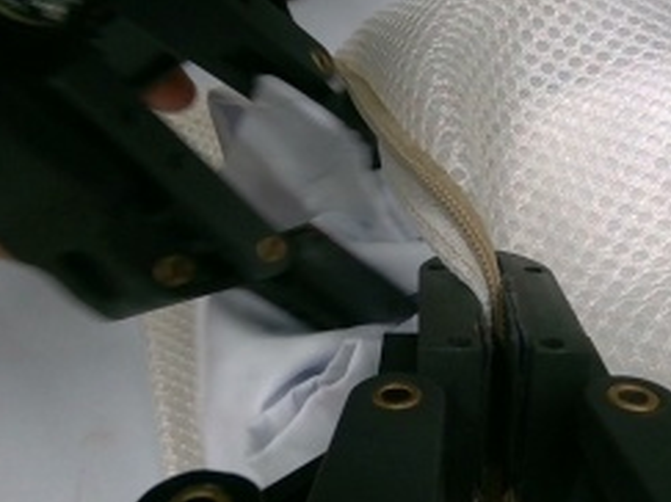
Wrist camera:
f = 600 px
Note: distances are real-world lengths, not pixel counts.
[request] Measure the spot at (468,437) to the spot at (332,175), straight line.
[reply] Around 84 mm.
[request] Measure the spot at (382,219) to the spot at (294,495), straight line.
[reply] Around 84 mm.
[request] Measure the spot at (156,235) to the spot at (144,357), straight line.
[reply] Around 98 mm.
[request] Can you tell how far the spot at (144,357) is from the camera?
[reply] Around 199 mm.
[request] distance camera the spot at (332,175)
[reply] Around 146 mm.
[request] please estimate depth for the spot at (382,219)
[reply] Around 140 mm.
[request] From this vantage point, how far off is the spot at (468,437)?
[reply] Around 77 mm.
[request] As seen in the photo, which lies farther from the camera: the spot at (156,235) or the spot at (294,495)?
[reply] The spot at (156,235).
